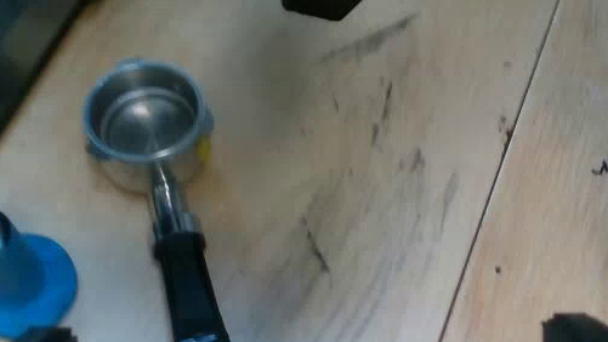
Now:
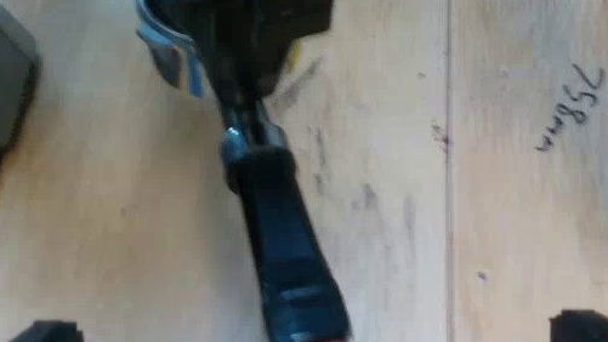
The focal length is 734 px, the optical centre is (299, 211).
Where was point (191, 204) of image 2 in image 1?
[248, 111]
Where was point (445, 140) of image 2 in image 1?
[509, 133]
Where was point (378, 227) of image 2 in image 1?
[416, 192]
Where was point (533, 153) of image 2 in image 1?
[588, 174]
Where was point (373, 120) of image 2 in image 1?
[445, 91]
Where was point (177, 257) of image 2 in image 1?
[220, 156]
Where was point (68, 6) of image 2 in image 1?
out of view
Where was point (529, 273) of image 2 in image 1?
[544, 283]
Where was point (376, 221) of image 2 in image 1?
[417, 186]
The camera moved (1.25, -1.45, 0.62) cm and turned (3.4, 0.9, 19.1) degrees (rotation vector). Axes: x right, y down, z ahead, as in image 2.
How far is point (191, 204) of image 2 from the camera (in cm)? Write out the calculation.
Same point in image 1: (248, 111)
Lens distortion: small
Corrected for the turn = (248, 111) rotated by (-3.4, -0.9, -19.1) degrees = (214, 178)
Disparity in y = 178 - 204 = -26 px
Pixels from centre = 178 - 211 = -33 px
Depth = (focal length · move down - pixels from centre · move ahead) / disparity = (734 · (-1.45) - (-33) · 0.62) / (-26) = (-1064.3 - (-20.46)) / (-26) = -1043.84 / (-26) = 40.1 cm
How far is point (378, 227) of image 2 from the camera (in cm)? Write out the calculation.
Same point in image 1: (416, 192)
Lens distortion: small
Corrected for the turn = (416, 192) rotated by (-3.4, -0.9, -19.1) degrees = (399, 200)
Disparity in y = 200 - 227 = -27 px
Pixels from centre = 200 - 211 = -11 px
Depth = (focal length · move down - pixels from centre · move ahead) / disparity = (734 · (-1.45) - (-11) · 0.62) / (-27) = (-1064.3 - (-6.82)) / (-27) = -1057.48 / (-27) = 39.2 cm
